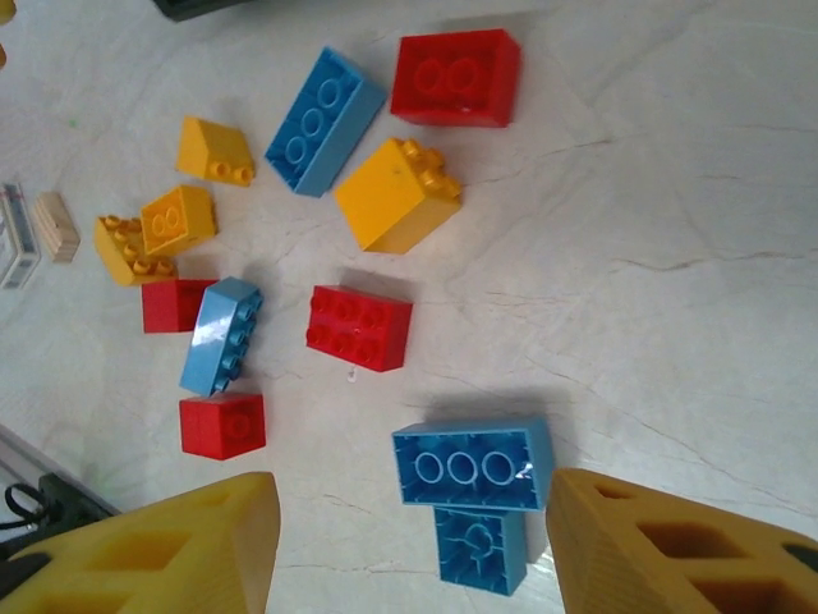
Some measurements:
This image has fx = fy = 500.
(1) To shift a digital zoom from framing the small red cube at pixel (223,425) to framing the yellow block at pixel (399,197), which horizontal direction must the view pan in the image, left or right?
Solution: Right.
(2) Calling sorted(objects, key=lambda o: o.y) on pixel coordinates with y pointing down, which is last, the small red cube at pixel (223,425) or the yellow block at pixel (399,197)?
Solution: The small red cube.
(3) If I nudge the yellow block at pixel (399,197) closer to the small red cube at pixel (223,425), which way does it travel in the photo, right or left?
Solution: Left.
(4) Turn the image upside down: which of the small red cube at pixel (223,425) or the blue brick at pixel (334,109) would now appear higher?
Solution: The small red cube.
